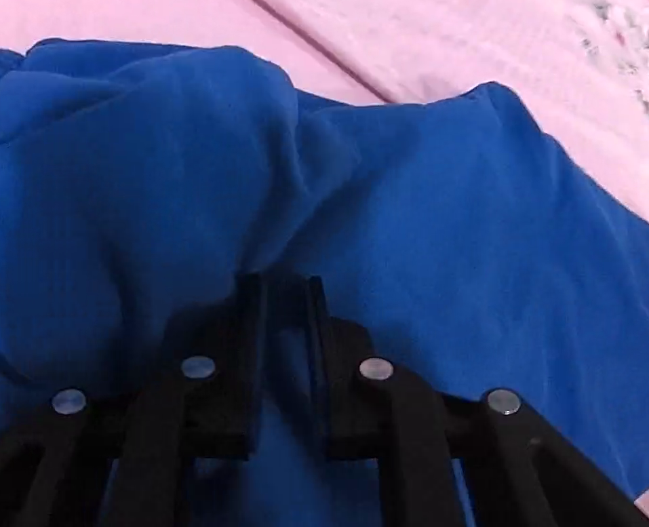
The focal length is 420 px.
- How far into the scene is point (633,192), counting from the camera?
- 25.0 centimeters
- hey which is further back, point (110,452) or point (283,294)
- point (283,294)
- How far is point (127,317) from where the picture was taken?
- 8.6 centimeters
- What's the straight distance from point (127,317) over to point (572,21)?
- 39.6 centimeters
- Compute the depth of point (615,253) in camera coordinates.
- 18.4 centimeters
- I need to know which is nearer the camera, point (572,21) or point (417,55).
- point (417,55)
